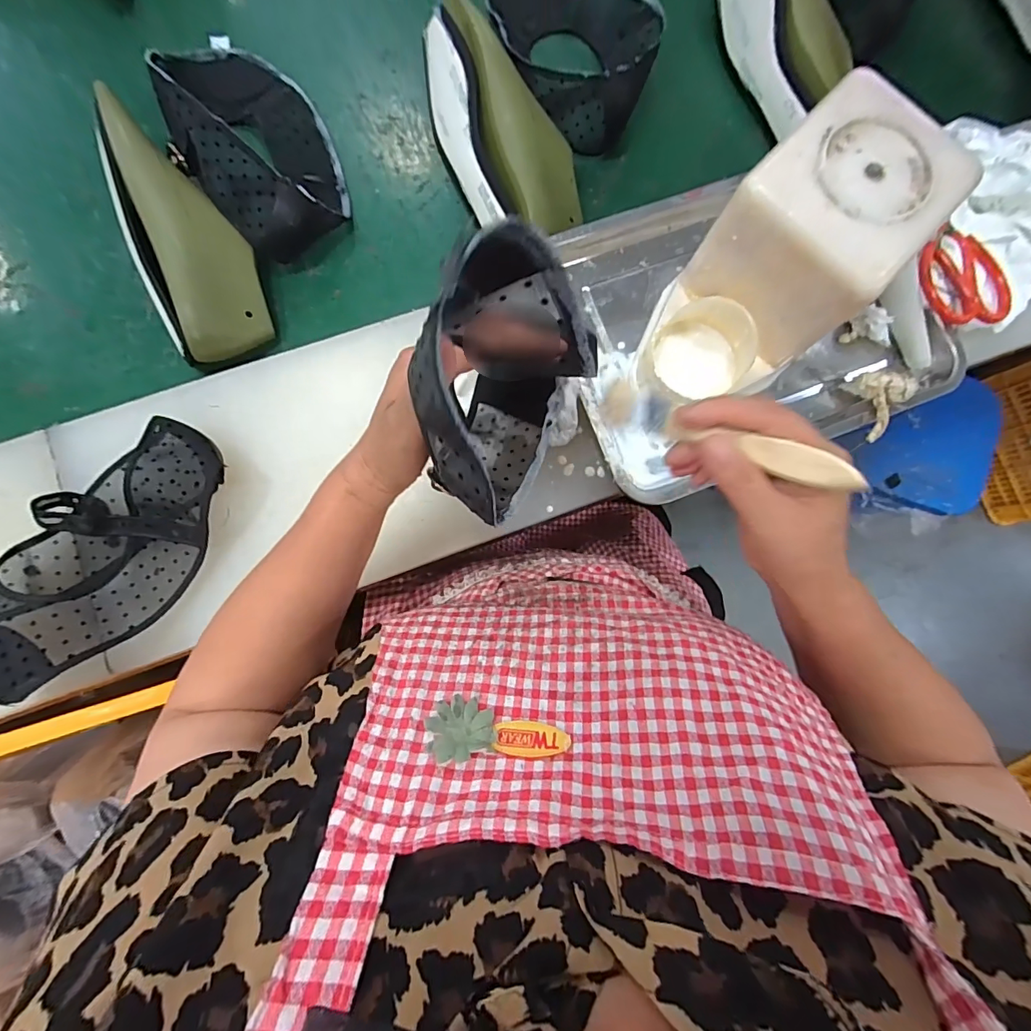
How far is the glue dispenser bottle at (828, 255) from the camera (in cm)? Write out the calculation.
Edge pixels: (927, 114), (670, 400)
True size ≈ 31.9 cm
Apparent size = √((927 − 670)² + (400 − 114)²) = 385 px
Focal length ≈ 460 px
Depth = focal length × true size ÷ apparent size = 460 × 31.9 ÷ 385 = 38.1 cm
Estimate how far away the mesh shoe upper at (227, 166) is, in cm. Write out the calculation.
Edge pixels: (147, 51), (295, 260)
True size ≈ 27.7 cm
Apparent size = √((295 − 147)² + (260 − 51)²) = 256 px
Depth = focal length × true size ÷ apparent size = 460 × 27.7 ÷ 256 = 49.8 cm
